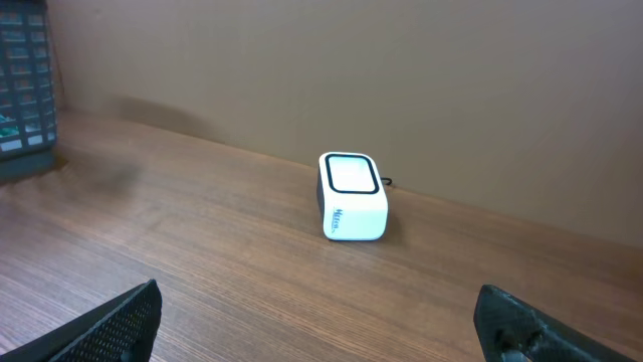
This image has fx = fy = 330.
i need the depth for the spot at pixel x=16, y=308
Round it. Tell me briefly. Close to 0.30 m.
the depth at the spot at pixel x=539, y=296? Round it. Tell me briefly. Estimated at 0.39 m.
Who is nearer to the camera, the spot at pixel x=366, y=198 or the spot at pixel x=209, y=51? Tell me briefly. The spot at pixel x=366, y=198 sits closer.
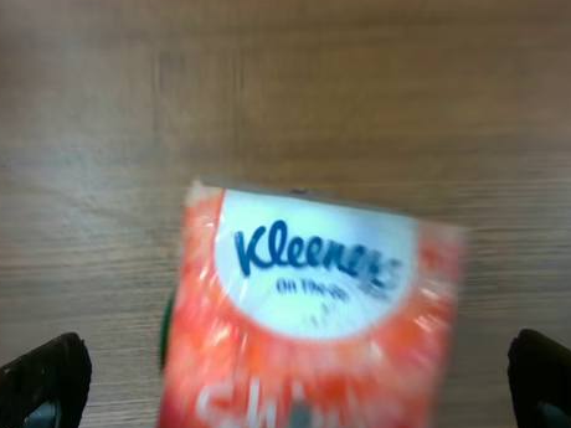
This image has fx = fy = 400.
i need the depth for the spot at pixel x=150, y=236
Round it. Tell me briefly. Close to 0.19 m.
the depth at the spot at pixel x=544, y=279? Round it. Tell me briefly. Estimated at 0.19 m.
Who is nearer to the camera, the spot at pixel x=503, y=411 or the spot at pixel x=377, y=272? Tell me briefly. The spot at pixel x=377, y=272 sits closer.
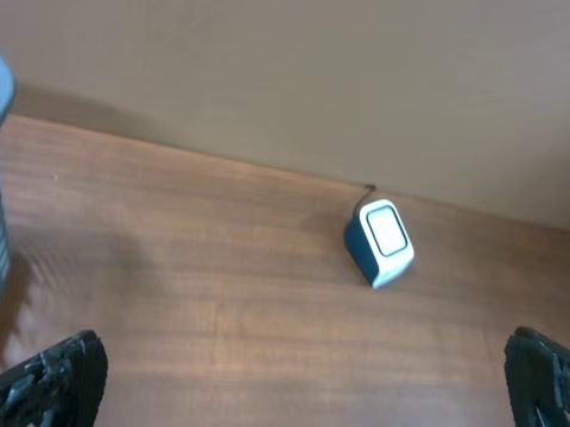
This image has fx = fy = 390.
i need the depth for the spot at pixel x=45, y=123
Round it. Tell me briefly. Close to 0.64 m.
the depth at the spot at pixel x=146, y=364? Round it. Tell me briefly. Estimated at 0.48 m.
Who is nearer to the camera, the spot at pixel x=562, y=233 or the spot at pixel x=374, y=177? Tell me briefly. The spot at pixel x=374, y=177 sits closer.
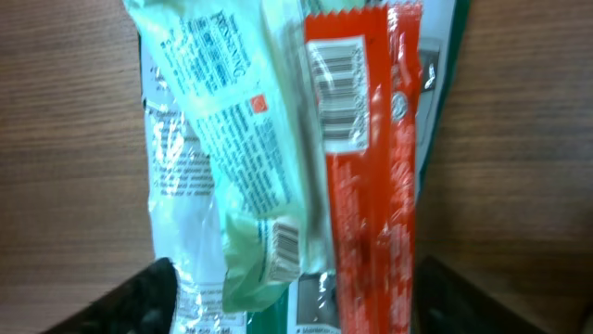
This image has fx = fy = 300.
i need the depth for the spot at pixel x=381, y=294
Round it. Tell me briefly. Close to 0.11 m.
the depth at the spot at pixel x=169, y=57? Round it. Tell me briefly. Estimated at 0.10 m.
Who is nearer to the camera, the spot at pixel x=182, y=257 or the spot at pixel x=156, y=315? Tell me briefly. The spot at pixel x=156, y=315 sits closer.
